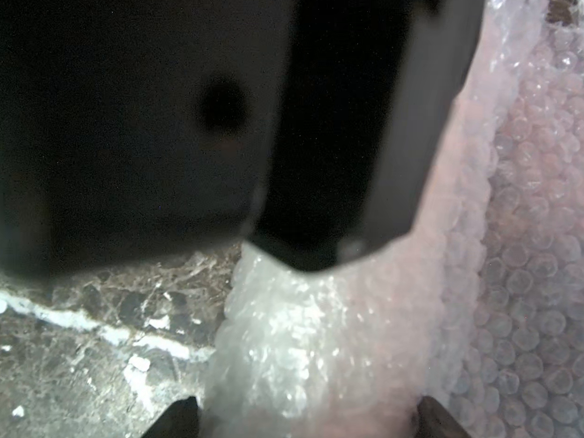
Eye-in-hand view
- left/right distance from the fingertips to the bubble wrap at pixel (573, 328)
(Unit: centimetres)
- 10.9 cm right to line up with the bubble wrap at pixel (573, 328).
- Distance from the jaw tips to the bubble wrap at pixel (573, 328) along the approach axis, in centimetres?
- Roughly 3.4 cm ahead of the tips.
